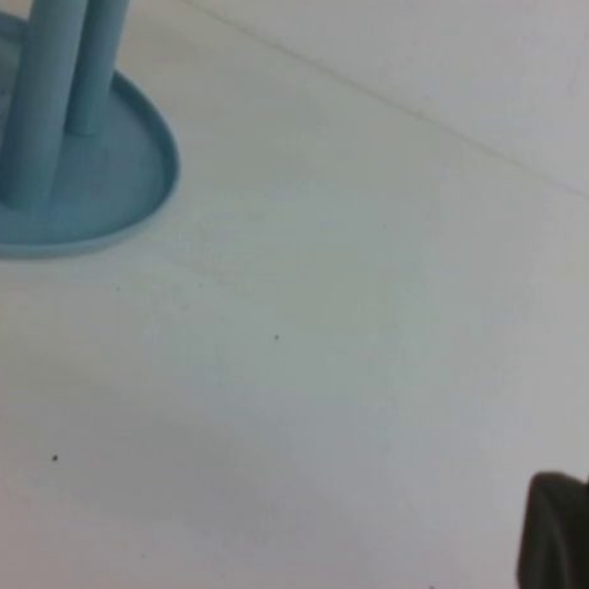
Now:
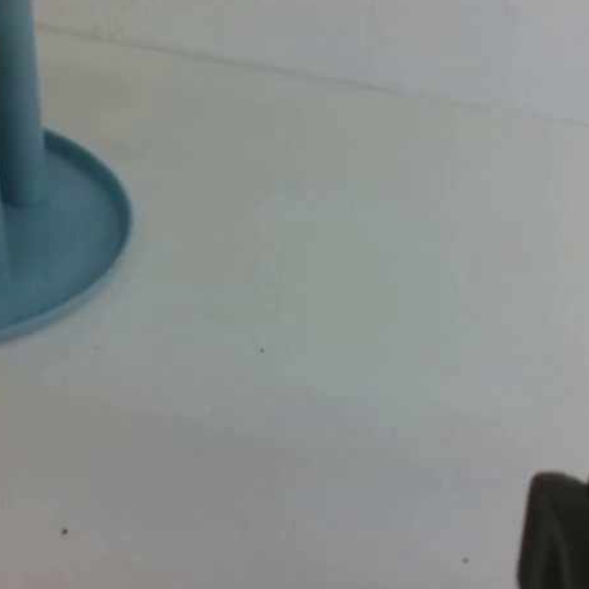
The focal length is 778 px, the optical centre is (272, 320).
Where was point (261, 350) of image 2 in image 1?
[275, 337]
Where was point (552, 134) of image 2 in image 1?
[583, 213]
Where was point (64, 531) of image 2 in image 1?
[52, 459]
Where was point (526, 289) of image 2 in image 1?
[534, 351]
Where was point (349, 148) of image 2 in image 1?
[394, 171]
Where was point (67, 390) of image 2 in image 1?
[81, 323]
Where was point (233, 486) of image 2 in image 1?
[224, 460]
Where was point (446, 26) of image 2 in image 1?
[513, 83]
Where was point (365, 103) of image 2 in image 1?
[417, 134]
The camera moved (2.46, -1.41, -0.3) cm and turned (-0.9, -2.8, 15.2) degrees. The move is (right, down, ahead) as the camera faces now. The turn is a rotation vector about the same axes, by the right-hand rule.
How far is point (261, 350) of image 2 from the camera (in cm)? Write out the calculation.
Same point in image 1: (275, 337)
Lens distortion: small
Corrected for the turn = (275, 337) rotated by (0.9, 2.8, -15.2) degrees = (315, 319)
Parallax in x = 315 − 261 = 54 px
Pixels from centre = 315 − 272 = 43 px
Depth = (focal length × move right − pixels from centre × move ahead) ÷ parallax = (778 × 2.46 − 43 × (-0.3)) ÷ 54 = (1913.88 − (-12.9)) ÷ 54 = 1926.78 ÷ 54 = 35.7 cm
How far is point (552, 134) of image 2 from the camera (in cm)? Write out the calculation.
Same point in image 1: (583, 213)
Lens distortion: small
Corrected for the turn = (583, 213) rotated by (0.9, 2.8, -15.2) degrees = (587, 114)
Parallax in x = 587 − 552 = 35 px
Pixels from centre = 587 − 272 = 315 px
Depth = (focal length × move right − pixels from centre × move ahead) ÷ parallax = (778 × 2.46 − 315 × (-0.3)) ÷ 35 = (1913.88 − (-94.5)) ÷ 35 = 2008.38 ÷ 35 = 57.4 cm
